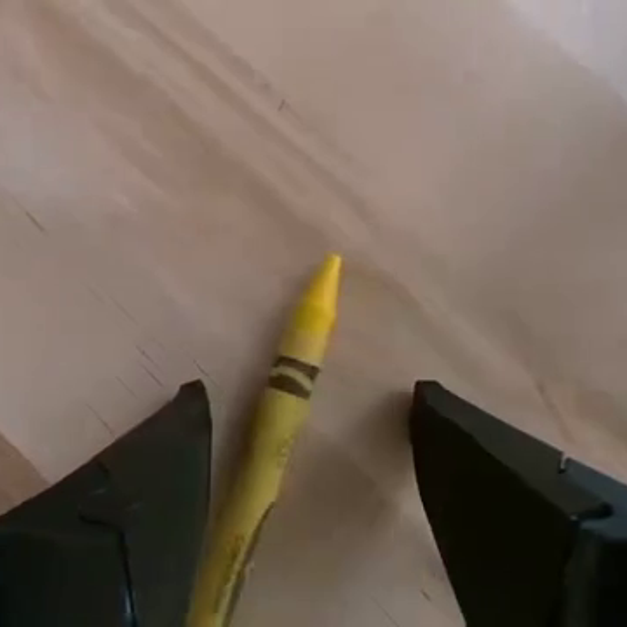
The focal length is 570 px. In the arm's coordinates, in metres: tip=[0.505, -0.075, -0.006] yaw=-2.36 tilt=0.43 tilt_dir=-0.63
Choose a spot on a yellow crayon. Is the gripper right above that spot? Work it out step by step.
Yellow crayon: pixel (283, 418)
Spot straight below the gripper: (319, 408)
Offset right in the picture ≈ -0.006 m
Offset up in the picture ≈ -0.001 m
Picture right, in the arm's axes = (cos(yaw), sin(yaw)) = (cos(-2.36), sin(-2.36)) = (-0.710, -0.704)
Picture up, in the arm's axes = (-sin(yaw), cos(yaw)) = (0.704, -0.710)
Move = offset right · picture right + offset up · picture up = -0.006 · (-0.710, -0.704) + (-0.001) · (0.704, -0.710) = (0.004, 0.005) m
Goal = tip + move = (0.505, -0.075) + (0.004, 0.005) = (0.509, -0.070) m
Distance to move = √(0.004² + 0.005²) = 0.006 m
Lined up (within 0.02 m)? 0.006 < 0.02, so yes
